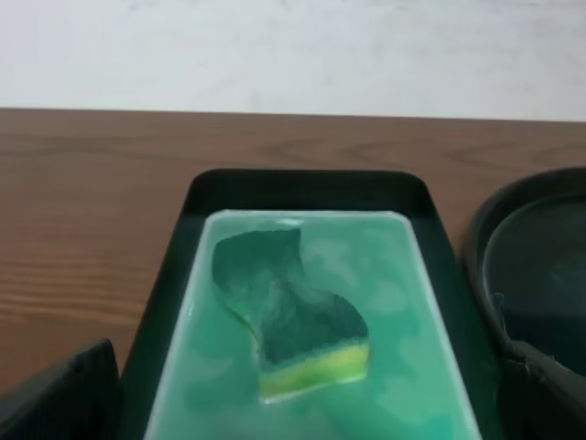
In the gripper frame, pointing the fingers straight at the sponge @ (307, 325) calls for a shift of 0.001 metres left and 0.117 metres down.
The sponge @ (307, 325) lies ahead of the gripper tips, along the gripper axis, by 0.145 metres.
